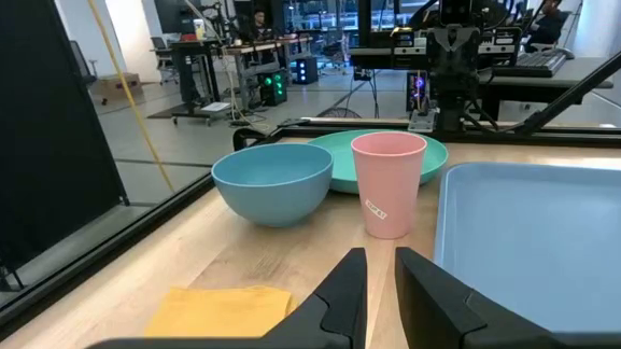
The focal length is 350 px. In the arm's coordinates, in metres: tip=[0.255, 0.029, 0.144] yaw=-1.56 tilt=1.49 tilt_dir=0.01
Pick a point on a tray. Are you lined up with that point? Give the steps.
Tray: pixel (558, 237)
Going straight down, the gripper lands: below the image
Error right in the image ≈ 0.234 m
Error up in the image ≈ 0.253 m
Image right, in the arm's axes = (cos(yaw), sin(yaw)) = (cos(-1.56), sin(-1.56)) = (0.011, -1.000)
Image up, in the arm's axes = (-sin(yaw), cos(yaw)) = (1.000, 0.011)
Move = error right × image right + error up × image up = 0.234 × (0.011, -1.000) + 0.253 × (1.000, 0.011) = (0.256, -0.231) m
New position = tip + move = (0.255, 0.029) + (0.256, -0.231) = (0.511, -0.202) m
Distance to move = √(0.256² + (-0.231)²) = 0.345 m
Lined up (within 0.02 m)? 0.345 ≥ 0.02, so no
